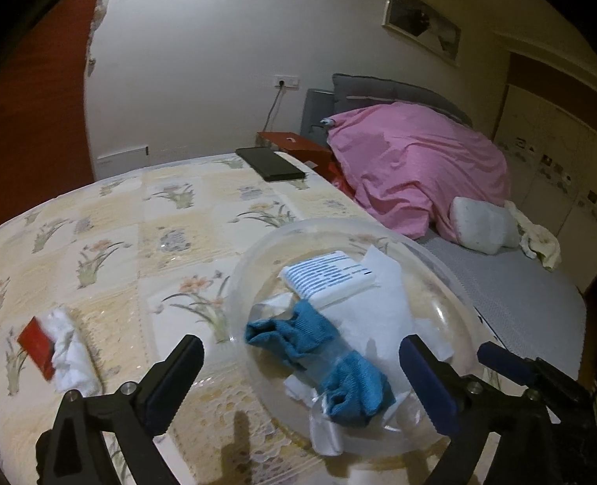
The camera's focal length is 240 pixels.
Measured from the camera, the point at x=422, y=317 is twenty-two centimetres away.
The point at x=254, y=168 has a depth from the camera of forty-one centimetres.
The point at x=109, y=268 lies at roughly twenty centimetres from the camera.
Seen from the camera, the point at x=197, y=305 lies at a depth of nineteen centimetres.
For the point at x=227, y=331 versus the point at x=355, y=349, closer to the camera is the point at x=355, y=349.
